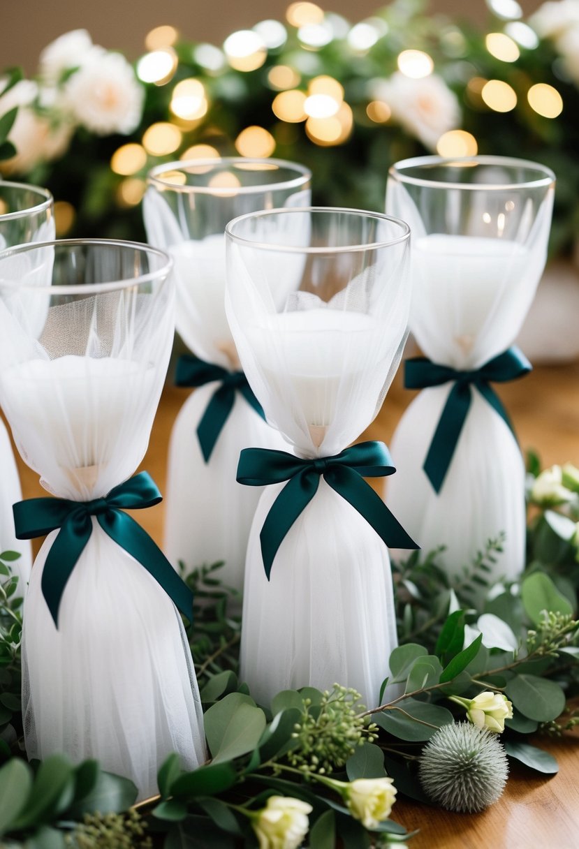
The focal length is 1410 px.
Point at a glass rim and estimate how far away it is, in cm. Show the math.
Location: (315, 247)
Opposite edges: (225, 230), (408, 232)
Apparent size = sqrt((408 - 225)^2 + (232 - 230)^2) = 183 px
True size ≈ 8.3 cm
Distance from the camera = focal length * true size / apparent size = 1410 * 8.3 / 183 = 64.0 cm
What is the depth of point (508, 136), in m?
1.128
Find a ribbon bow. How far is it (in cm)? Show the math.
Location: (308, 483)
Opposite edges: (239, 482), (379, 496)
Apparent size = sqrt((379 - 239)^2 + (496 - 482)^2) = 141 px
True size ≈ 6.7 cm
Distance from the camera = focal length * true size / apparent size = 1410 * 6.7 / 141 = 67.0 cm
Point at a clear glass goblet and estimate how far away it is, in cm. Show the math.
Location: (318, 405)
Opposite edges: (318, 208), (321, 687)
Apparent size = sqrt((321 - 318)^2 + (687 - 208)^2) = 479 px
True size ≈ 22.3 cm
Distance from the camera = focal length * true size / apparent size = 1410 * 22.3 / 479 = 65.6 cm
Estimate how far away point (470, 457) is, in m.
0.766
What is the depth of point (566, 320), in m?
1.135
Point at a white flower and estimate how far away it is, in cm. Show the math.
Location: (420, 105)
Opposite edges: (377, 81), (456, 126)
Apparent size = sqrt((456 - 377)^2 + (126 - 81)^2) = 91 px
True size ≈ 6.8 cm
Distance from the camera = focal length * true size / apparent size = 1410 * 6.8 / 91 = 105.4 cm
